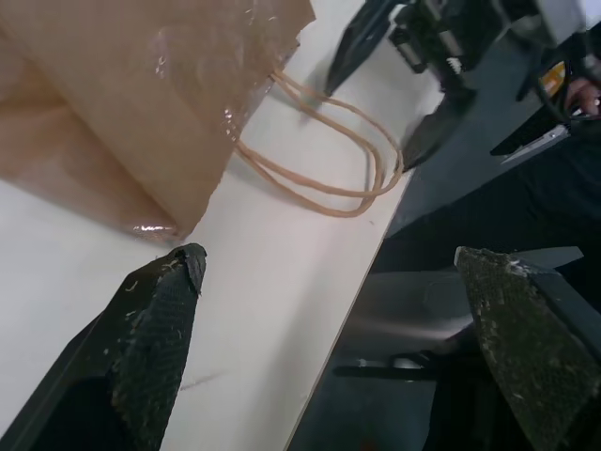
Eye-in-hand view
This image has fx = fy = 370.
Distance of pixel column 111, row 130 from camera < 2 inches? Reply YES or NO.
NO

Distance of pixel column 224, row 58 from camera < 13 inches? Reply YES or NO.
YES

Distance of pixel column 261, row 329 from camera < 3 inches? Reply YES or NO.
NO

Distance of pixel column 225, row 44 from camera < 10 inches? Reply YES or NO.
YES

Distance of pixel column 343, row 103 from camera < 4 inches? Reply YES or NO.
NO

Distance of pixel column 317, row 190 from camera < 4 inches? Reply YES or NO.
NO

